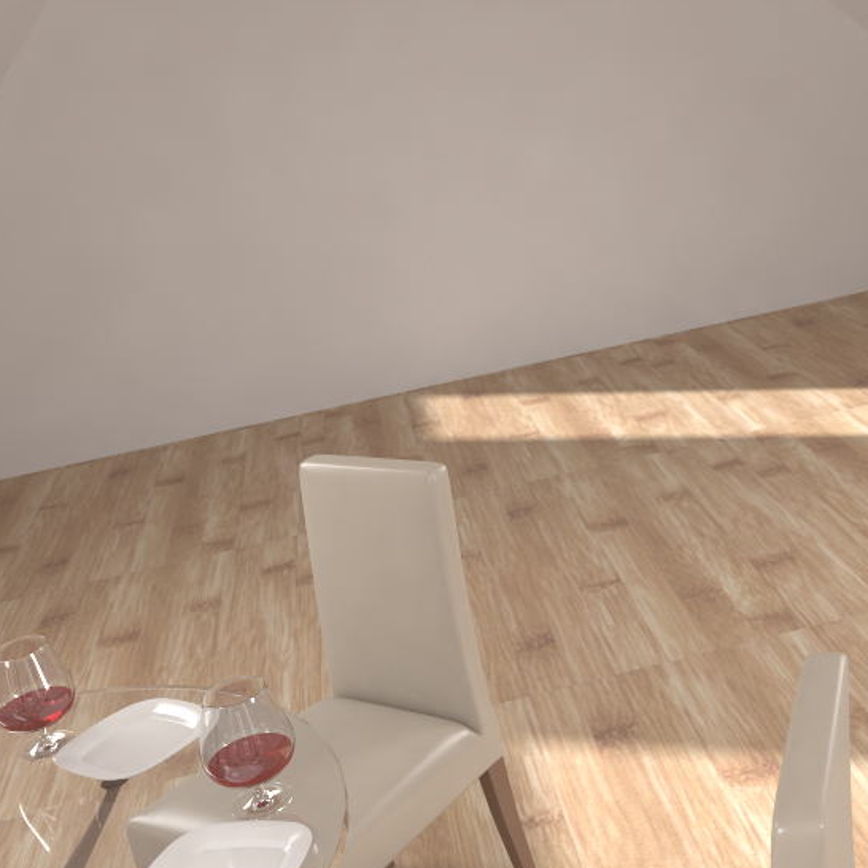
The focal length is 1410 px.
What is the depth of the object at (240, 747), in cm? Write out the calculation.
Edges: (245, 675), (245, 818)
True size ≈ 20.8 cm
Size in pixels = 818 − 675 = 143 px
Depth = focal length × true size ÷ size in pixels = 1410 × 20.8 ÷ 143 = 205.1 cm
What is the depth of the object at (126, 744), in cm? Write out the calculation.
Edges: (69, 771), (198, 704)
True size ≈ 23.7 cm
Size in pixels = √((198 − 69)² + (771 − 704)²) = 145 px
Depth = focal length × true size ÷ size in pixels = 1410 × 23.7 ÷ 145 = 230.5 cm
